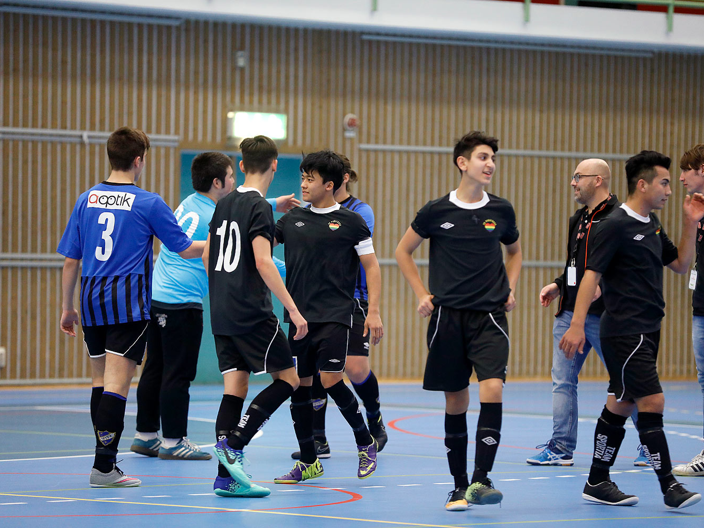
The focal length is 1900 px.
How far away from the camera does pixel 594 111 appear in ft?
98.8

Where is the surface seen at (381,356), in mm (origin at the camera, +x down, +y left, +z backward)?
(1370, -432, -28202)

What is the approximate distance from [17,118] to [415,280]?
621 inches

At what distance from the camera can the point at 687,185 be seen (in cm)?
1237

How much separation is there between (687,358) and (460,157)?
2123 centimetres

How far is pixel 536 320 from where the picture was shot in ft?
97.2

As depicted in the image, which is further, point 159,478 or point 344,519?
point 159,478

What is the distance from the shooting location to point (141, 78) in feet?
85.4

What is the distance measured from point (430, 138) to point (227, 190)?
15545 millimetres

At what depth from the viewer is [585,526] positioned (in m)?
8.94

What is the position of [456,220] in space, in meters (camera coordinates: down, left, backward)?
(-0.23, -0.55, -10.06)

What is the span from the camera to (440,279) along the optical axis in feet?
33.3

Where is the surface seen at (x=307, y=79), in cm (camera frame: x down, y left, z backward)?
(-267, 65, -2753)

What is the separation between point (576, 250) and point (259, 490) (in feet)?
11.8

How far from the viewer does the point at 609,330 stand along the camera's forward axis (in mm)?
10205

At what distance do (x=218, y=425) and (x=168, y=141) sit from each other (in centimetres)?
1609

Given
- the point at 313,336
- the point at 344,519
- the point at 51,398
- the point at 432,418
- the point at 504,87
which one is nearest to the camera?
the point at 344,519

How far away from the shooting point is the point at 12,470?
39.8ft

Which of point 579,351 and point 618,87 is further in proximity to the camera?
point 618,87

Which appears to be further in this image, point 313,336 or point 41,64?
point 41,64

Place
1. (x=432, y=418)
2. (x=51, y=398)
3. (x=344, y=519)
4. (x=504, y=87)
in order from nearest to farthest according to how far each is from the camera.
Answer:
(x=344, y=519), (x=432, y=418), (x=51, y=398), (x=504, y=87)

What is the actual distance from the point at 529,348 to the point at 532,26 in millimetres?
5250

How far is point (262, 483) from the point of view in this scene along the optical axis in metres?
11.3
